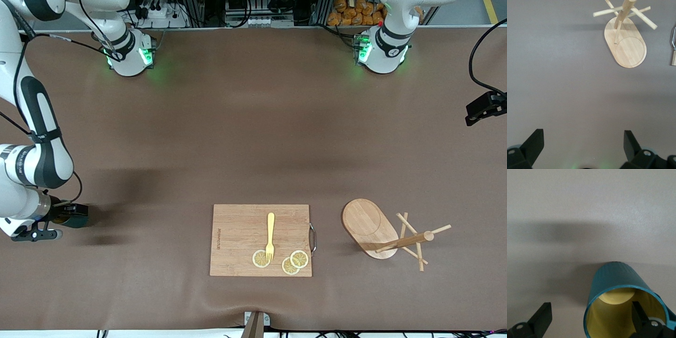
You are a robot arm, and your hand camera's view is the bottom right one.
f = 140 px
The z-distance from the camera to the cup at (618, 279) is 142 mm.
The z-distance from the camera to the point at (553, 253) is 212 mm.
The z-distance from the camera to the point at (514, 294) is 230 mm.
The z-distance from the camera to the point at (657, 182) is 183 mm.
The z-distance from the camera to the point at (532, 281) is 223 mm.
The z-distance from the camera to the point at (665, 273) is 207 mm.
